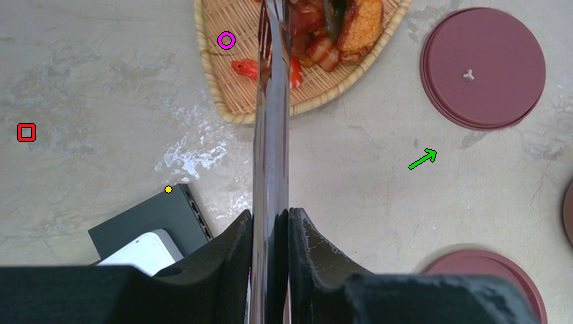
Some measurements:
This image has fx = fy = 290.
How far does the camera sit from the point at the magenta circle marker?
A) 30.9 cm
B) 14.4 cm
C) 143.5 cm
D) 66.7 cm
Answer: A)
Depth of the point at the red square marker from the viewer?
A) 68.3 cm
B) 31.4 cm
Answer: B)
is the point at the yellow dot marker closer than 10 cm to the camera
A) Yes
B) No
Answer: B)
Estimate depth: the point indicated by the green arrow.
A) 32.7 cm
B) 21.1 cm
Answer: A)
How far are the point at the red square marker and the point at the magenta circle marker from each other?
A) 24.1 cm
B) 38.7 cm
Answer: A)
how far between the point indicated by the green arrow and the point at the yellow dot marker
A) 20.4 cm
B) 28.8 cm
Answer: B)
